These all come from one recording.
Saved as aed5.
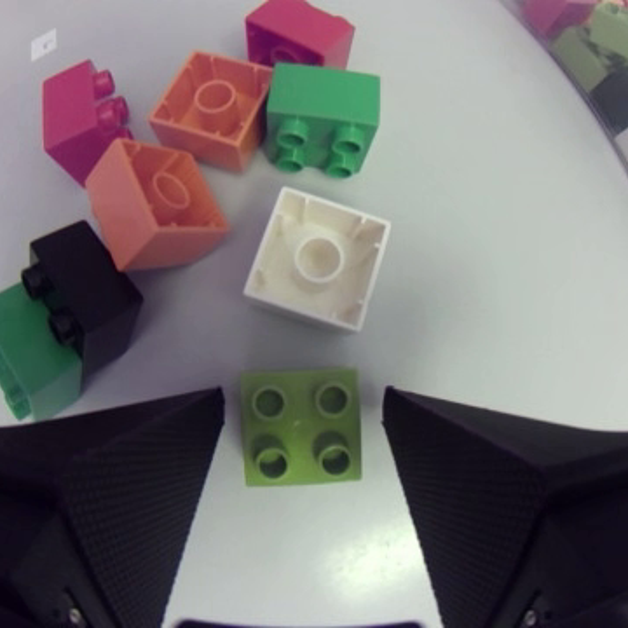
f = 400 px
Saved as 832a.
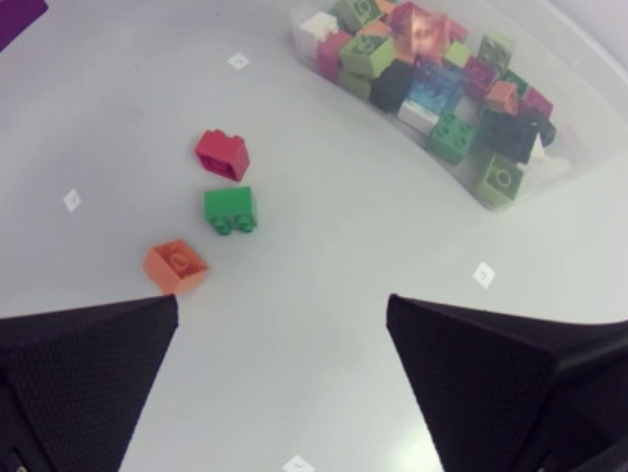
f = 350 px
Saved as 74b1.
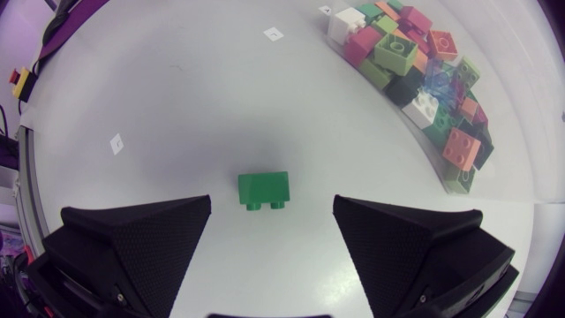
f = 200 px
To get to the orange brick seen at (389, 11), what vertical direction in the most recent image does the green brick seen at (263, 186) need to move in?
Up
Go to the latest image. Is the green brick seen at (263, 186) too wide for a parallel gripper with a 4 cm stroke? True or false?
False
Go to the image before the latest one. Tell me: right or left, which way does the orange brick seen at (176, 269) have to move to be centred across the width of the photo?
Right
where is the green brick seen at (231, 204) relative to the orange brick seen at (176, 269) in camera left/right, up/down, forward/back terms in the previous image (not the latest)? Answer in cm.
Right: 3.6 cm, up: 4.3 cm, forward: 0.6 cm
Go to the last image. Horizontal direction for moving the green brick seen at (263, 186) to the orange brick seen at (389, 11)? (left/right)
Right
